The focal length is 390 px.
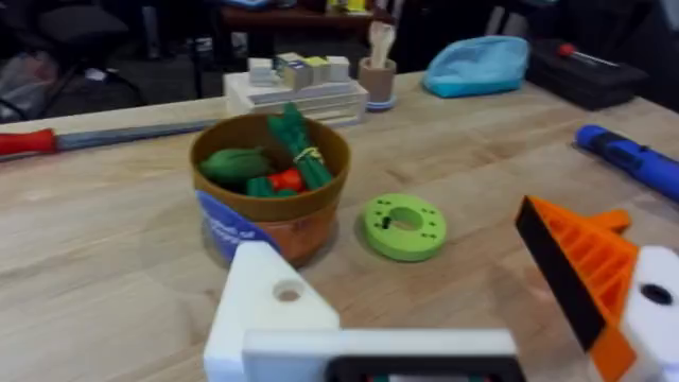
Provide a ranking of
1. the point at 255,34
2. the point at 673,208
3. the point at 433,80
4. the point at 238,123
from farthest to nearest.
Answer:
the point at 255,34, the point at 433,80, the point at 673,208, the point at 238,123

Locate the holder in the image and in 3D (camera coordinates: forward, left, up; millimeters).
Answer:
(378, 83), at (610, -66, 176)

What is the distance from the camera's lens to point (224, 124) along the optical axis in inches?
14.40

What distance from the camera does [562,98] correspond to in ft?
2.538

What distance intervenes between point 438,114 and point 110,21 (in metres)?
2.132

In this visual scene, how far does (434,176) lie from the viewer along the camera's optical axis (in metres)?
0.507

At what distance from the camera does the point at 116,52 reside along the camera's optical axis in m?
2.913

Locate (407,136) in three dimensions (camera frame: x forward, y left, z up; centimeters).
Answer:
(58.4, -10.8, 8.8)

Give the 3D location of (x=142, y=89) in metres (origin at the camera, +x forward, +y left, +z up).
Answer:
(2.490, 1.250, 0.678)

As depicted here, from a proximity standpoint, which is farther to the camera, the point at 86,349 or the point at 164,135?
the point at 164,135

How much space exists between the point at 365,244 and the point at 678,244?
37.6 centimetres

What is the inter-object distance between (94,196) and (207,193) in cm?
19.1

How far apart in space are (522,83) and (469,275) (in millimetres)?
603

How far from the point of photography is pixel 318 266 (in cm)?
36.7

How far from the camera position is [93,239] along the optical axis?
14.27 inches

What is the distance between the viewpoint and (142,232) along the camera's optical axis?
1.230 feet

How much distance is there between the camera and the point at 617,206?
50.1 cm

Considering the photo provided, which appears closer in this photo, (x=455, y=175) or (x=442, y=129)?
(x=455, y=175)
